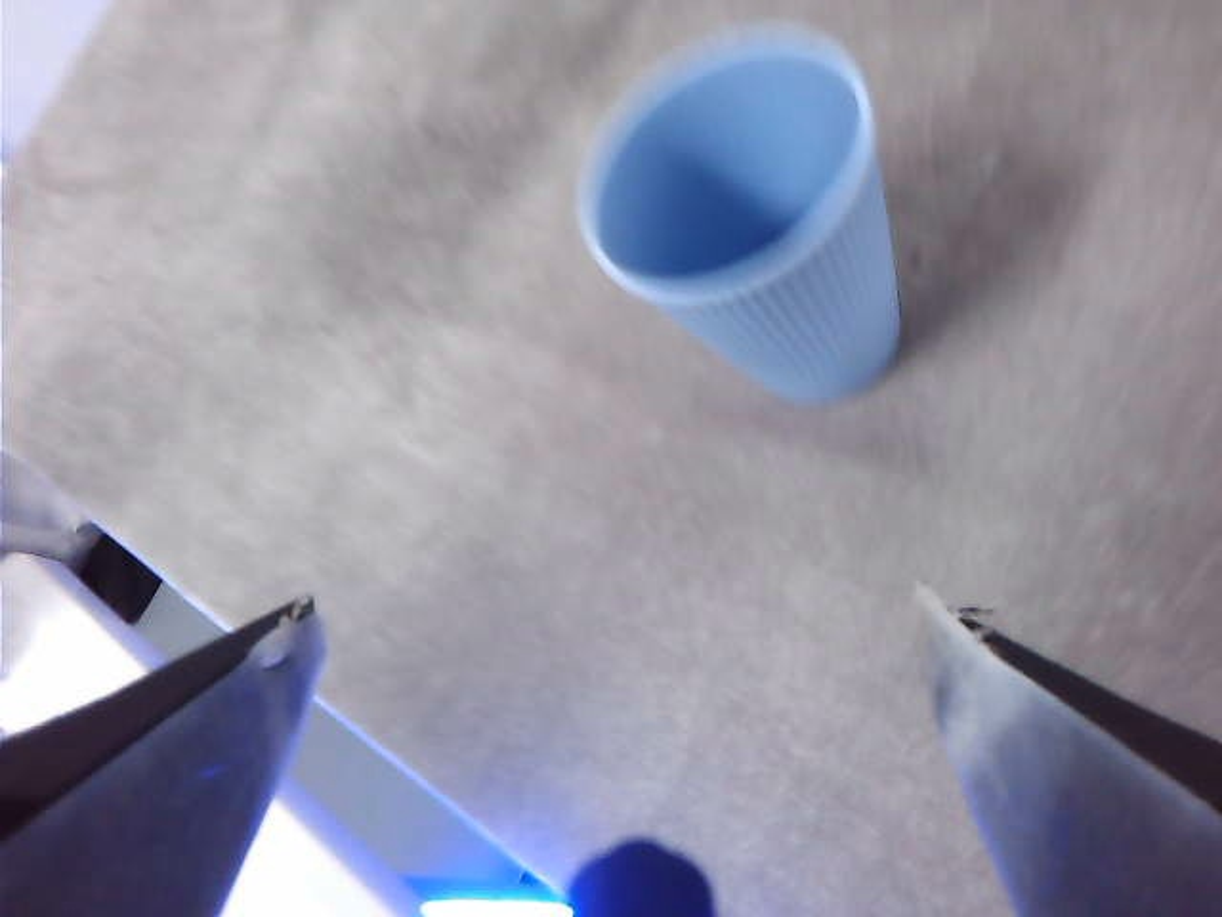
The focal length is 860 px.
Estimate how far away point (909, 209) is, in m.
0.32
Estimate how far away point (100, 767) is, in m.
0.08
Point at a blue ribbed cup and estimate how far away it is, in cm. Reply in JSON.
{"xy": [736, 209], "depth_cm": 29.3}
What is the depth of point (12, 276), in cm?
65.1
